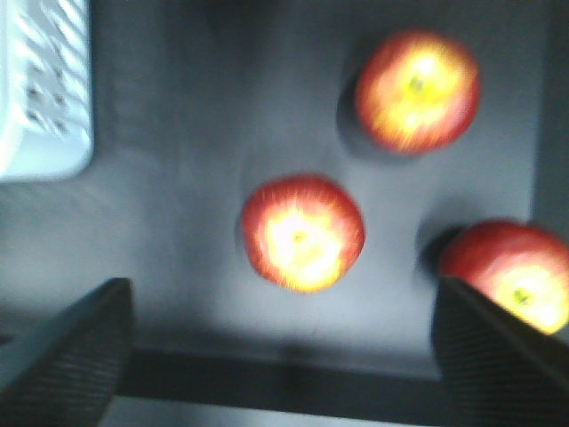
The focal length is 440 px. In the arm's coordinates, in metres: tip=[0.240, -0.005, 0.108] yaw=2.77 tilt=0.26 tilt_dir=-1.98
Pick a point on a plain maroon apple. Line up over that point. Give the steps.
Plain maroon apple: at (303, 229)
Where the gripper would land: (277, 230)
Gap right in the image ≈ 0.015 m
Gap up in the image ≈ 0.002 m
Image right, in the arm's axes = (cos(yaw), sin(yaw)) = (cos(2.77), sin(2.77)) = (-0.932, 0.363)
Image up, in the arm's axes = (-sin(yaw), cos(yaw)) = (-0.363, -0.932)
Move = gap right * image right + gap up * image up = 0.015 * (-0.932, 0.363) + 0.002 * (-0.363, -0.932) = (-0.015, 0.004) m
Target = tip + move = (0.240, -0.005) + (-0.015, 0.004) = (0.225, -0.001) m
Length of the move = sqrt((-0.015)^2 + 0.004^2) = 0.016 m
Lined up to begin with (within 0.02 m)? 0.016 < 0.02, so yes
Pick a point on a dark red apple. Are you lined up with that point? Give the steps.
Dark red apple: at (418, 89)
Where the gripper would land: (277, 230)
Gap right in the image ≈ 0.080 m
Gap up in the image ≈ 0.083 m
Image right, in the arm's axes = (cos(yaw), sin(yaw)) = (cos(2.77), sin(2.77)) = (-0.932, 0.363)
Image up, in the arm's axes = (-sin(yaw), cos(yaw)) = (-0.363, -0.932)
Move = gap right * image right + gap up * image up = 0.080 * (-0.932, 0.363) + 0.083 * (-0.363, -0.932) = (-0.105, -0.048) m
Target = tip + move = (0.240, -0.005) + (-0.105, -0.048) = (0.135, -0.053) m
Length of the move = sqrt((-0.105)^2 + (-0.048)^2) = 0.115 m
Lined up (within 0.02 m)? 0.115 >= 0.02, so no
